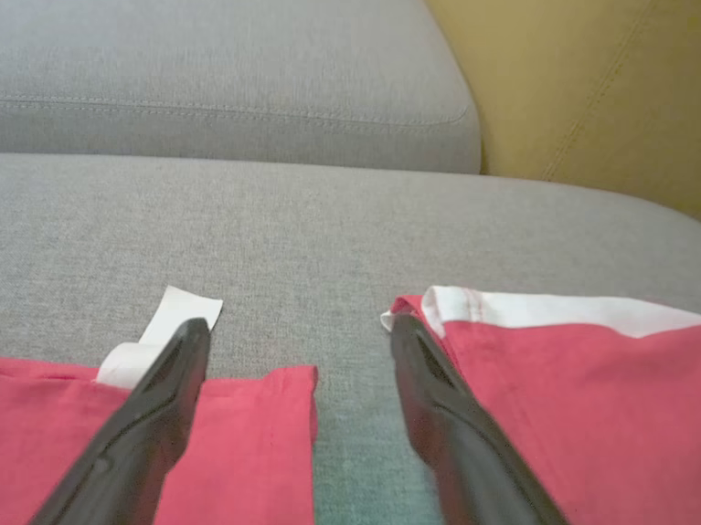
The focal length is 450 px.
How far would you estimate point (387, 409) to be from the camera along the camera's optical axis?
0.561ft

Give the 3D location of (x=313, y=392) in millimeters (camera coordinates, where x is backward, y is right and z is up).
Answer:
(-161, -14, -47)

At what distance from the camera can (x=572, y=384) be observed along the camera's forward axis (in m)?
0.152

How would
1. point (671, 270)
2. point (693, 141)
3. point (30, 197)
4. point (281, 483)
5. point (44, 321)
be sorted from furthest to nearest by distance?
point (693, 141), point (671, 270), point (30, 197), point (44, 321), point (281, 483)

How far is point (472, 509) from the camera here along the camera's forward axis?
6.6 cm

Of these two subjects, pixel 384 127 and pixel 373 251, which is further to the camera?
pixel 384 127

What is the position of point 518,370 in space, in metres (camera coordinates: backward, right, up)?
(-0.152, 0.054, -0.035)

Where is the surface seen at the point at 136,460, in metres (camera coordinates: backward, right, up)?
(-0.067, -0.034, -0.032)

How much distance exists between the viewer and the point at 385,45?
0.485 m

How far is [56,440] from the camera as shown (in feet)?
0.410

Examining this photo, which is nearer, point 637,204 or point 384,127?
point 637,204

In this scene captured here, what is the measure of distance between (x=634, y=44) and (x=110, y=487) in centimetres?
43.8

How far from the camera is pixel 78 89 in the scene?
372 millimetres

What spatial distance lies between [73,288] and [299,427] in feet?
0.389

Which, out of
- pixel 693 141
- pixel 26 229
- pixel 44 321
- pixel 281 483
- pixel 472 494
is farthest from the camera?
pixel 693 141

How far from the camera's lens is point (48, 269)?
0.187m

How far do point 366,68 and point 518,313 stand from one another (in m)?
0.345

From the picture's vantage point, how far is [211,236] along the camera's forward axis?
22.4cm

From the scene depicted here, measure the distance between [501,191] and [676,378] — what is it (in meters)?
0.186

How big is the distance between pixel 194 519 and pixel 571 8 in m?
0.455

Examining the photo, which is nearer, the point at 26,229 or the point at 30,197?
the point at 26,229

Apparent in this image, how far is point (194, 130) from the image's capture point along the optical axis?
39.0cm

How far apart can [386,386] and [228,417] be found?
65 millimetres
